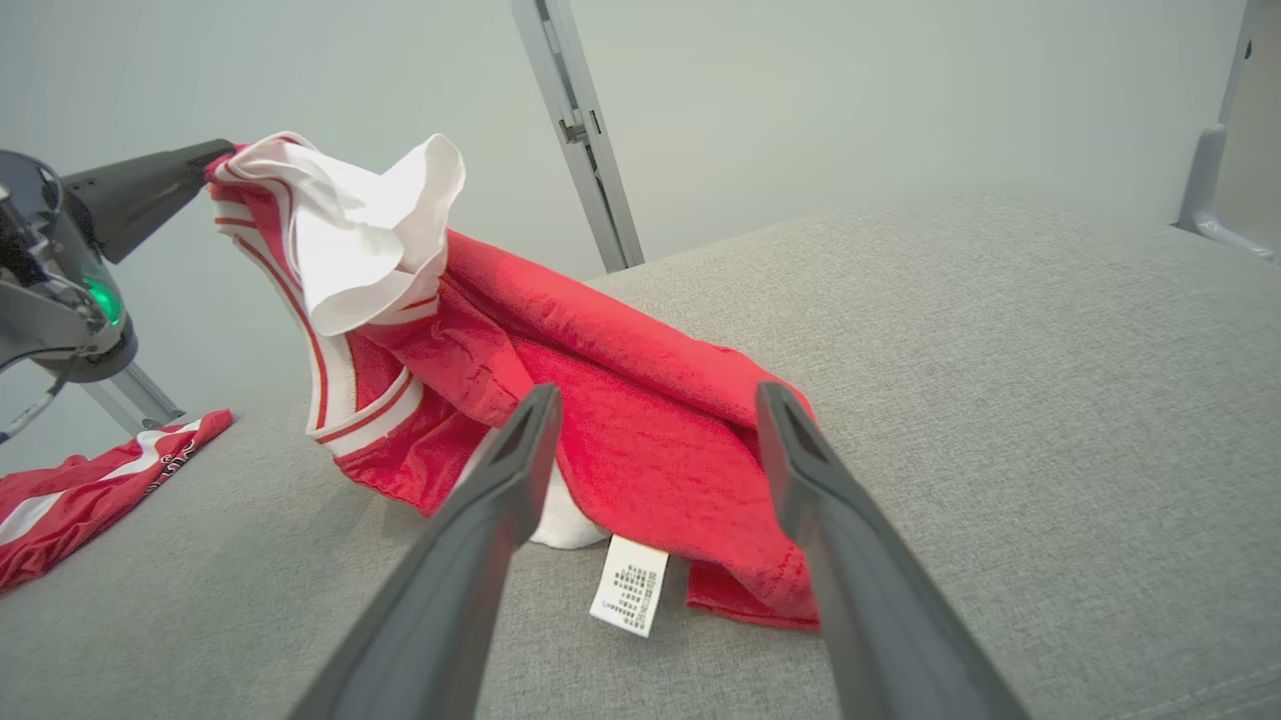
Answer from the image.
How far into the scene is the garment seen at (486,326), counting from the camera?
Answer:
It's roughly 9.3 inches from the lens.
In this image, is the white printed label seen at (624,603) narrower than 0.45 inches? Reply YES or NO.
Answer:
NO
